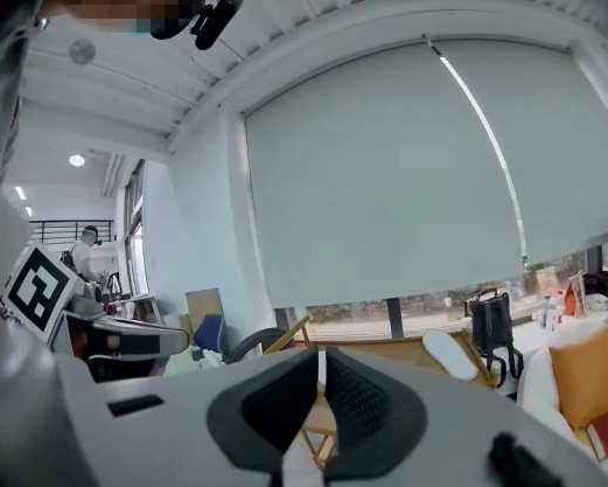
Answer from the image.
- If I drew a straight line from pixel (361, 231) to pixel (370, 298), how long would it be (meters)? Round it.
- Between pixel (361, 231) and pixel (370, 298), the distance is 0.41 m.
- Is the distance from the camera to pixel (361, 231) greater than the distance to pixel (308, 261)?
- No
- Could you check which is nearer to the camera, pixel (370, 298) or pixel (233, 243)?
- For pixel (370, 298) versus pixel (233, 243), closer to the camera is pixel (370, 298).
